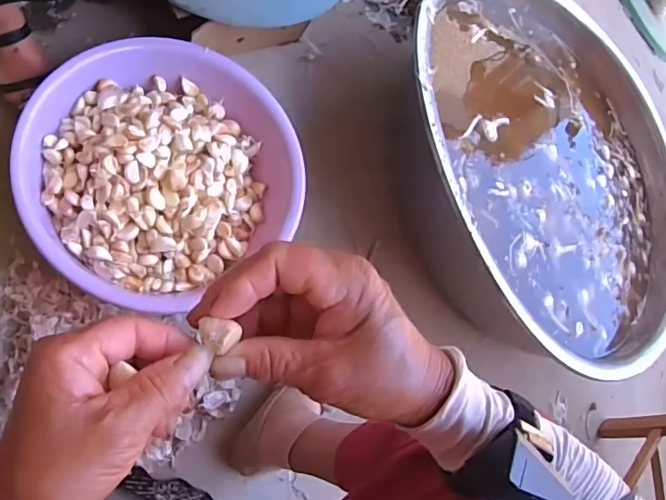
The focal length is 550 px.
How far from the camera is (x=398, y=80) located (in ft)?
3.260

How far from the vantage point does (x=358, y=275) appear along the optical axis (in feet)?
0.833

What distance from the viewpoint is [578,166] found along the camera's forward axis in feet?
3.064

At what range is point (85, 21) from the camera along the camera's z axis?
0.739 metres

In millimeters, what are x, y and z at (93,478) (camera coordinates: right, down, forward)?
(-87, 93, 188)

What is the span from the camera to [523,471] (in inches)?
9.73

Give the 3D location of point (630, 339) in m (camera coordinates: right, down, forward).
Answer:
(0.550, 0.164, 0.869)

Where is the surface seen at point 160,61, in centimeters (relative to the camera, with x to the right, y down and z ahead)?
(-22.8, -26.1, 69.5)

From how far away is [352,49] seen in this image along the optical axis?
0.973 meters

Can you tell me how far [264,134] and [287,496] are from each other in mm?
501

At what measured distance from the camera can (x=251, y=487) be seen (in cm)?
69.6

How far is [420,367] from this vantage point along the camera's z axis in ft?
0.867

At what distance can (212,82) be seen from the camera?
72.2 centimetres
